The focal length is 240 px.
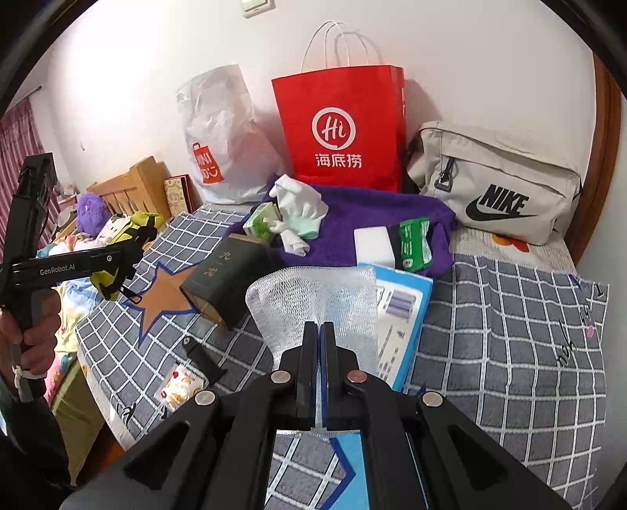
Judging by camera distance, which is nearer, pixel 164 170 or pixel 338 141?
pixel 338 141

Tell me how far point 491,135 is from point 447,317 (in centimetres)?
32.3

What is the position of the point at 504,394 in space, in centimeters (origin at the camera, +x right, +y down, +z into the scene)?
(20.0, 13.7, 17.5)

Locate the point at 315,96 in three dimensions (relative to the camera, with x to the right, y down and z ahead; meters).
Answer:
(-0.005, -0.305, 0.355)

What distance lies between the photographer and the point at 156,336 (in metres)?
0.301

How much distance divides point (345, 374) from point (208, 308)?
24.5 centimetres

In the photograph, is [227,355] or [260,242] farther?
[260,242]

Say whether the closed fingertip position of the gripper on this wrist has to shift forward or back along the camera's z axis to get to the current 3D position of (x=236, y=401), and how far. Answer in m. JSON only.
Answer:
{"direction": "back", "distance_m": 0.061}

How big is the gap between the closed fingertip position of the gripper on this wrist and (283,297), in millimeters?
33

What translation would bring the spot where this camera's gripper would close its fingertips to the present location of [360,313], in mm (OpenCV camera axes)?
(24, -8, 14)

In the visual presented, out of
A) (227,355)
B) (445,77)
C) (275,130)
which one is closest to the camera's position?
(227,355)

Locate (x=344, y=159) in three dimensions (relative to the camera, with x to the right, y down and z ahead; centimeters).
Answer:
(4.9, -20.5, 42.7)

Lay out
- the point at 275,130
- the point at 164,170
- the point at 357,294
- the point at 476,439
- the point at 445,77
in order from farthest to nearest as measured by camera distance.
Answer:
the point at 164,170, the point at 275,130, the point at 445,77, the point at 357,294, the point at 476,439

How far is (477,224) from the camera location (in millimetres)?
363

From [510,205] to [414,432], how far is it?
0.417 m

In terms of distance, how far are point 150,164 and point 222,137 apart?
0.650 meters

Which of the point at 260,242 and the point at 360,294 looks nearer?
the point at 360,294

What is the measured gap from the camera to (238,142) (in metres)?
0.422

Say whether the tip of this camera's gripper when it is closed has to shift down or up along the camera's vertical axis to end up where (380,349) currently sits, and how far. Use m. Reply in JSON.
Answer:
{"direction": "down", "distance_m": 0.035}

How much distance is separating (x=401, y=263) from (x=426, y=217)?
11.2cm

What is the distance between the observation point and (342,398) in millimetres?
73

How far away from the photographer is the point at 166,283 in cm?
38.6

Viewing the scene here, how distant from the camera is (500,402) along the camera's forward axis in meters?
0.170

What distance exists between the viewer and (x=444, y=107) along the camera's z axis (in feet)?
1.189

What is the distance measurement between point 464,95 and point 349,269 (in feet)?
1.542

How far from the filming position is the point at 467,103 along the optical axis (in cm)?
33.2

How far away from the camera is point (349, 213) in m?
0.451
